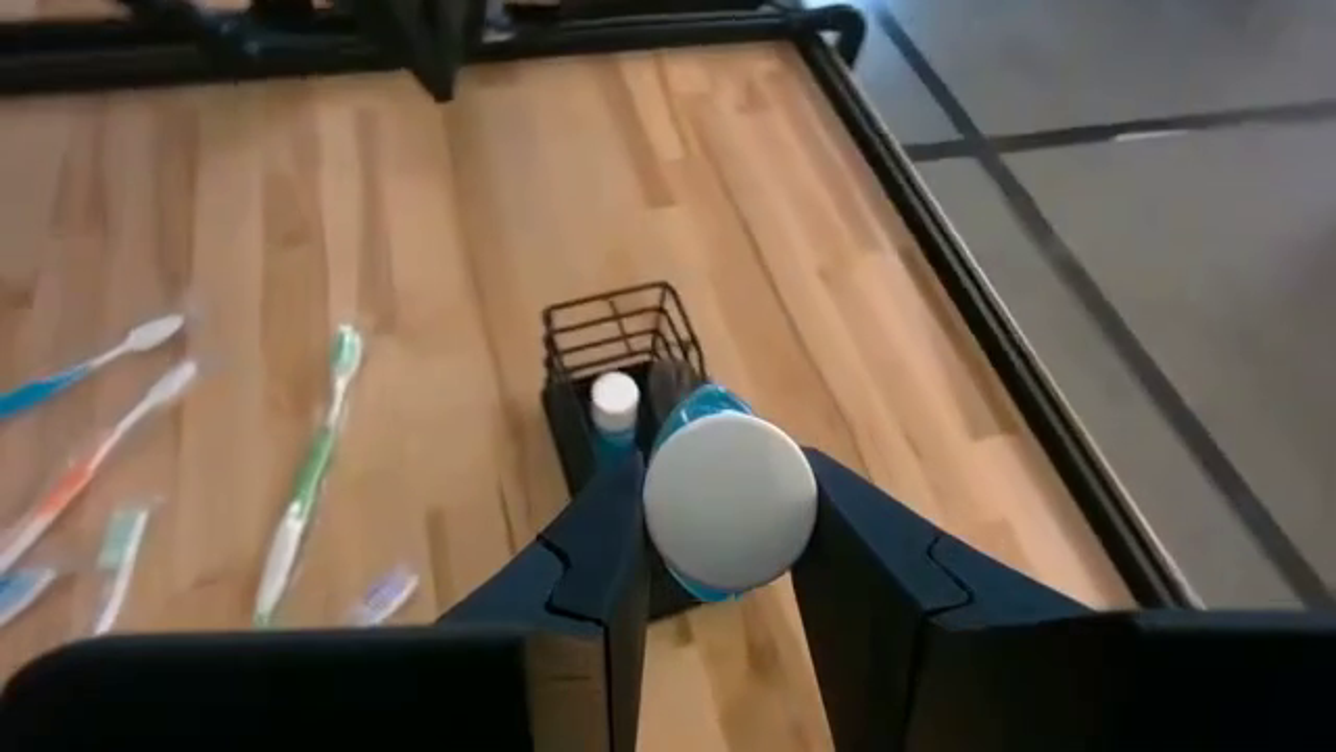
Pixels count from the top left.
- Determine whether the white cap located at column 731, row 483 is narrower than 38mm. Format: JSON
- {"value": true}
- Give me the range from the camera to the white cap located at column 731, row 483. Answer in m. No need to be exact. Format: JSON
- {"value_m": 0.09}
